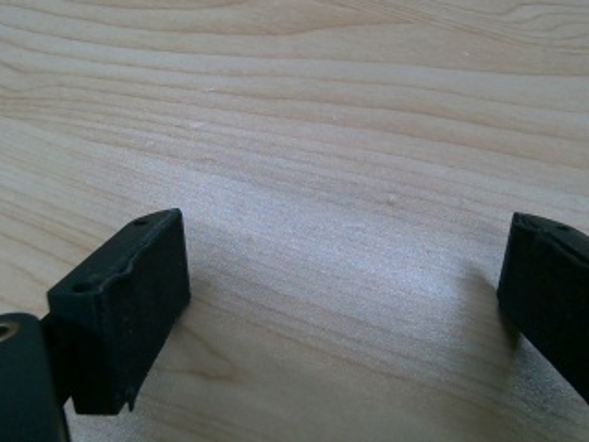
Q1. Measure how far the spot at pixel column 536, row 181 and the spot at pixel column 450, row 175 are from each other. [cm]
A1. 2.5

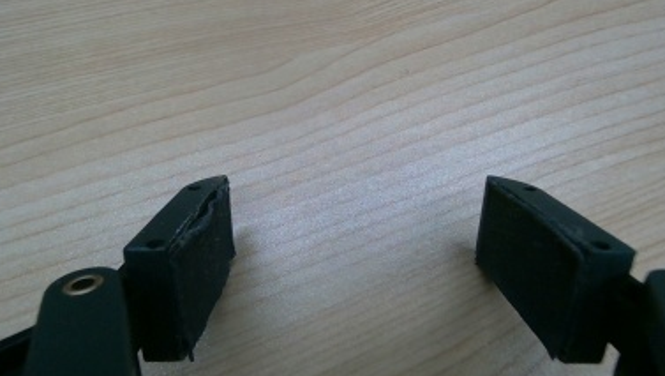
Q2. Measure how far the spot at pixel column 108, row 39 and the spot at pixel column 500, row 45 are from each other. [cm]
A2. 15.2

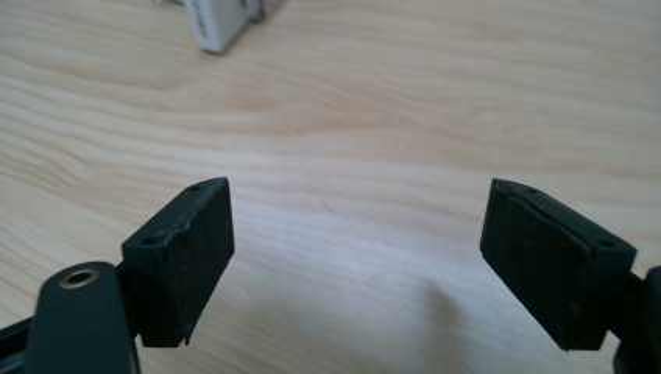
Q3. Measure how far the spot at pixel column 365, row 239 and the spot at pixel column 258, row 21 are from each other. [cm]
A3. 16.4

